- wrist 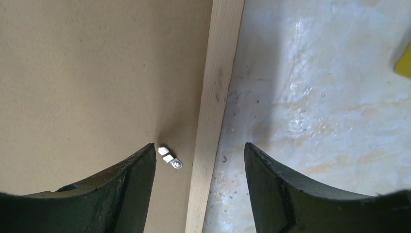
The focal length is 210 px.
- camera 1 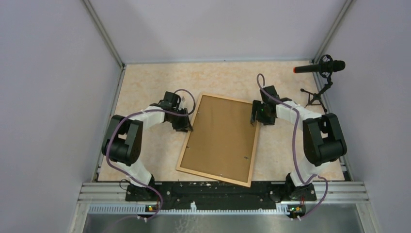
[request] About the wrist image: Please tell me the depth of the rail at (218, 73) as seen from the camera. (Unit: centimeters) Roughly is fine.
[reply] 14
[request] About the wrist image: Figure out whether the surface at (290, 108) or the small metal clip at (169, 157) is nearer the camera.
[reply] surface at (290, 108)
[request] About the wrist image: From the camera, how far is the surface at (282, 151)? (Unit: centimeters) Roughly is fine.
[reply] 15
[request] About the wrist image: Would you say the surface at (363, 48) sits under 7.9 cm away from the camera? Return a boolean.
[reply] False
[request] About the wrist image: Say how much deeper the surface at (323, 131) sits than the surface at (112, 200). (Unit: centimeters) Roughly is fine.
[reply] 7
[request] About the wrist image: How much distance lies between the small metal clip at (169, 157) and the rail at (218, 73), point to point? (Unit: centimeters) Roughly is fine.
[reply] 8
